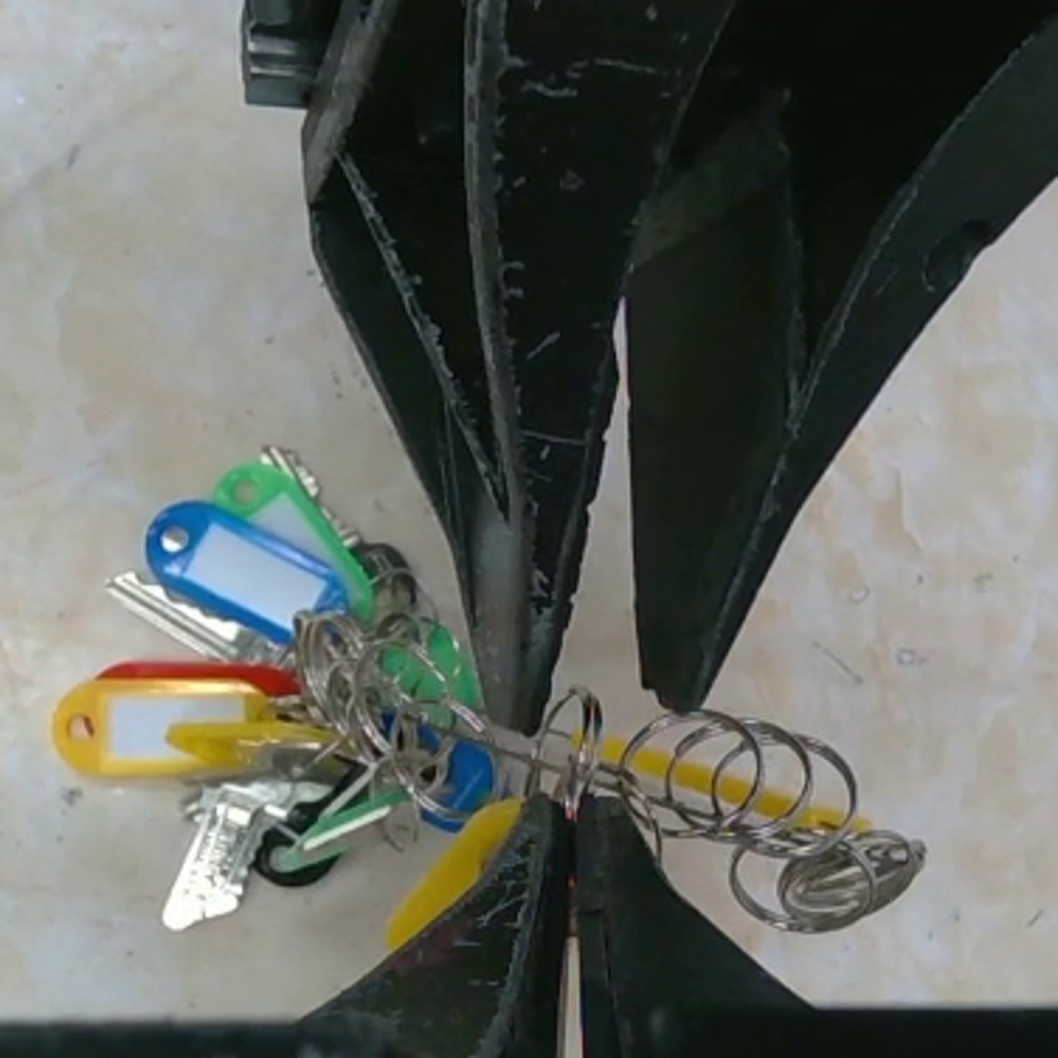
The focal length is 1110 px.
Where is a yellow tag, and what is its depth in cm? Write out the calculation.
Position in the image: (113, 724)
Opposite edges: (160, 679), (160, 778)
Size in the image = 778 − 679 = 99 px
Real size ≈ 2.2 cm
Distance from the camera = focal length × real size ÷ size in the image = 1110 × 2.2 ÷ 99 = 24.7 cm
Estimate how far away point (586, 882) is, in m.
0.111
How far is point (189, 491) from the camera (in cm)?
26.1
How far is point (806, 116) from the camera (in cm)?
12.0
